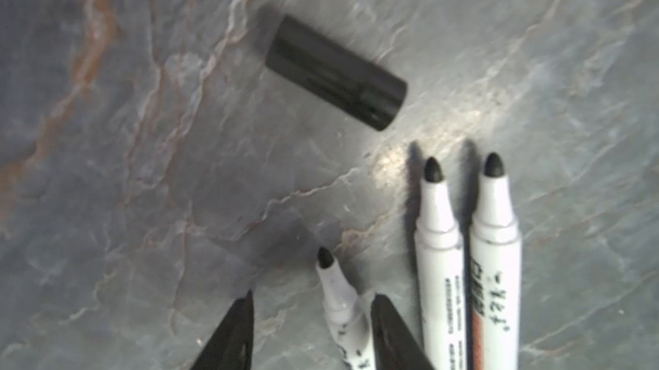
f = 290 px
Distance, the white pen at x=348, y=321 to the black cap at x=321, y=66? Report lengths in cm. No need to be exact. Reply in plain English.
roughly 7 centimeters
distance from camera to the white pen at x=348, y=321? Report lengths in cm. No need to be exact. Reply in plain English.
Somewhere near 9 centimeters.
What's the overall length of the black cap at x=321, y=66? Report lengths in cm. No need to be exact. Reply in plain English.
Roughly 4 centimeters at its longest.
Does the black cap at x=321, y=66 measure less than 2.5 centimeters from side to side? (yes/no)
Yes.
